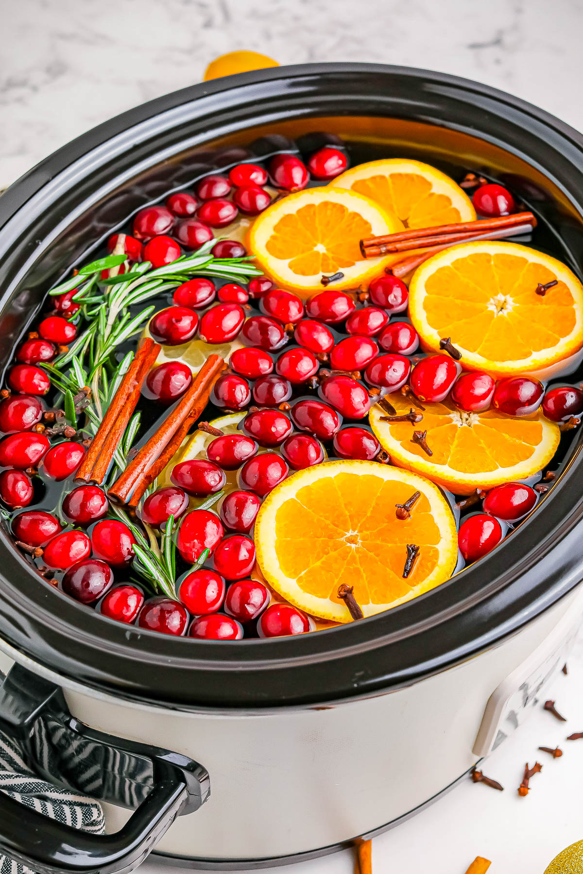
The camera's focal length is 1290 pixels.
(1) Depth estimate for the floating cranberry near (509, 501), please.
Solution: 48.0 cm.
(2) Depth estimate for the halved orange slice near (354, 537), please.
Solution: 47.3 cm.
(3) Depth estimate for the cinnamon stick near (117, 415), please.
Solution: 51.5 cm.
